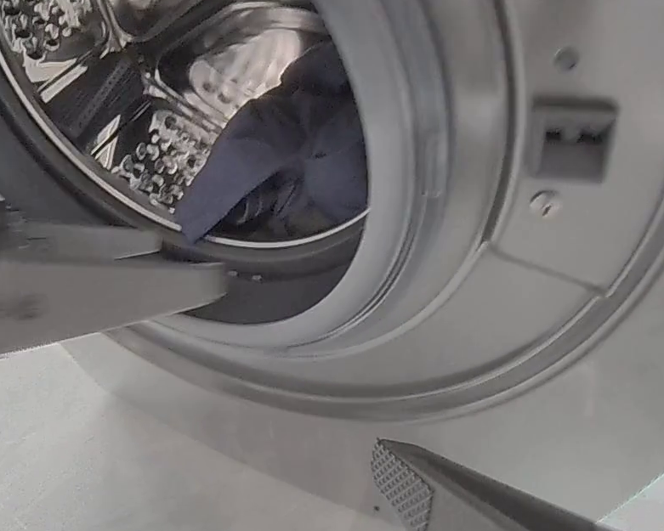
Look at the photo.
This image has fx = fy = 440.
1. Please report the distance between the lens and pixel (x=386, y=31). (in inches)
4.0
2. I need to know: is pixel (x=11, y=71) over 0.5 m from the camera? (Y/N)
N.
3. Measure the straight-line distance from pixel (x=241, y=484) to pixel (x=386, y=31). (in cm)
53.7
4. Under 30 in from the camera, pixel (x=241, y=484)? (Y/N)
Y.
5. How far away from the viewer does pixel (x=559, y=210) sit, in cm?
12.5
